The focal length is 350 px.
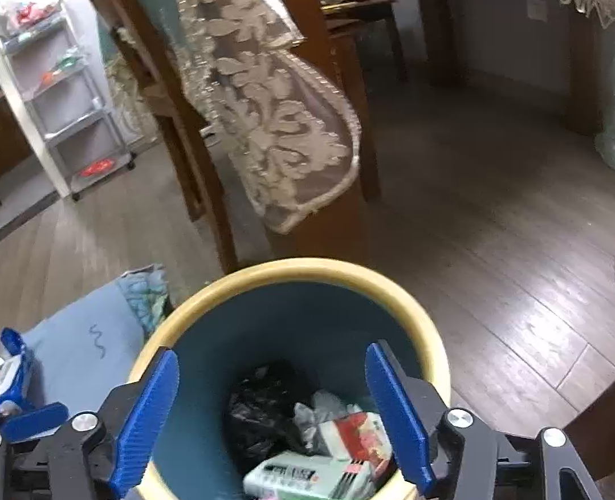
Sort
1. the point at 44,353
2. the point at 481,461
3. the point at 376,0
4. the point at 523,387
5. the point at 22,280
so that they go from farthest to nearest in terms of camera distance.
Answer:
the point at 376,0
the point at 22,280
the point at 523,387
the point at 44,353
the point at 481,461

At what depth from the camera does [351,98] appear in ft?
2.226

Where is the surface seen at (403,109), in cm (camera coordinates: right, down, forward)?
(37.7, -53.9, 124.6)

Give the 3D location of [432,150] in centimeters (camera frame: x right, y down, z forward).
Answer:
(37.8, -29.9, 98.0)

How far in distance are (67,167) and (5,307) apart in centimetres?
80.3

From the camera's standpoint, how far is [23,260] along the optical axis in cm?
108.6

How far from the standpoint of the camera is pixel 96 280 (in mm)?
857

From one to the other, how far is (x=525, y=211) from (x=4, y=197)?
10.451 feet

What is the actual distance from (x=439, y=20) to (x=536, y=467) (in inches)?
62.93

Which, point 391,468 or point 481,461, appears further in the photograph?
point 391,468

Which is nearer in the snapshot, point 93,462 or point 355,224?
point 93,462

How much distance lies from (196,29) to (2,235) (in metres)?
1.983

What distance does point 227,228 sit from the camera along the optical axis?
673mm

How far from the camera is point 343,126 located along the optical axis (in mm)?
251

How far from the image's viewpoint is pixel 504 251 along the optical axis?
2.095ft

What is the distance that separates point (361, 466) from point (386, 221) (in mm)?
552

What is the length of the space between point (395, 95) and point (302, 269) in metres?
1.309

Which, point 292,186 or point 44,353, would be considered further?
point 44,353

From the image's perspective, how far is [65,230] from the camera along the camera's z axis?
3.813 feet

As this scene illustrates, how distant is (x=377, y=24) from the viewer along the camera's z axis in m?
1.504

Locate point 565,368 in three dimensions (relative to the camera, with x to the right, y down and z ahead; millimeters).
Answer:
(421, 182, 427)

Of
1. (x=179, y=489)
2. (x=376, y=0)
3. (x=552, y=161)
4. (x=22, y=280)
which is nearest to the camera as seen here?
(x=179, y=489)

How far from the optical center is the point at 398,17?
1418mm
